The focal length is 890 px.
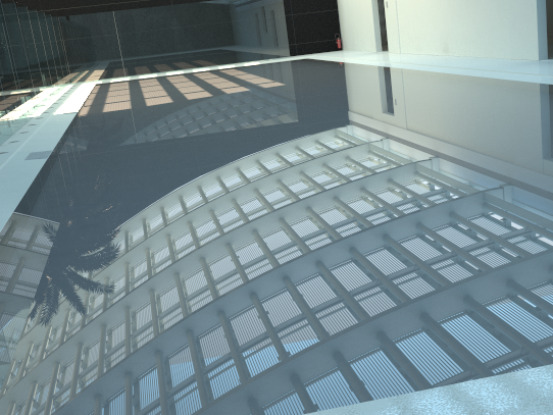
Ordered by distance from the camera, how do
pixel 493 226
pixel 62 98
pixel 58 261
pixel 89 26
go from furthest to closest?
pixel 89 26, pixel 62 98, pixel 58 261, pixel 493 226

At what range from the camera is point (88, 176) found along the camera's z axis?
11495 millimetres

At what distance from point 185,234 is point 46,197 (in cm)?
336

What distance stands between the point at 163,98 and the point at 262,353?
66.4ft

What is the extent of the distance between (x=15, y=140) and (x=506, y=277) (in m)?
13.4

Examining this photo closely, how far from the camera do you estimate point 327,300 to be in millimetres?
5197

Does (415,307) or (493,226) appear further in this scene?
(493,226)

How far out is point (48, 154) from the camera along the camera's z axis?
14.4m

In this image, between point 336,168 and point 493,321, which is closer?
point 493,321

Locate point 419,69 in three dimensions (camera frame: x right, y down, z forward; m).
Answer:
(3.76, -3.56, 23.58)

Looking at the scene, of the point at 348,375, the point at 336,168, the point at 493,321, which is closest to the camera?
the point at 348,375

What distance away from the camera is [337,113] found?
50.4 feet

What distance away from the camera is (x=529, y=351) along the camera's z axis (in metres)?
4.01

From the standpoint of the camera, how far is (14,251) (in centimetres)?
767

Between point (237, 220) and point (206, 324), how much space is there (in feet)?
9.04

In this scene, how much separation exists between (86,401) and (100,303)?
5.40 feet

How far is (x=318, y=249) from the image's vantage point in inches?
252

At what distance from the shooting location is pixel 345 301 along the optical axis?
16.8 ft

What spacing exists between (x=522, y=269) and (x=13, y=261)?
4097mm

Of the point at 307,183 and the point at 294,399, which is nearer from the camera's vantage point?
the point at 294,399

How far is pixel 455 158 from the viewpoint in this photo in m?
9.49

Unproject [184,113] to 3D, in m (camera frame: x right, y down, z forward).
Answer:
(-1.86, -1.88, 18.89)

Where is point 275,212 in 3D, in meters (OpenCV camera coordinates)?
(0.00, 0.05, 7.89)
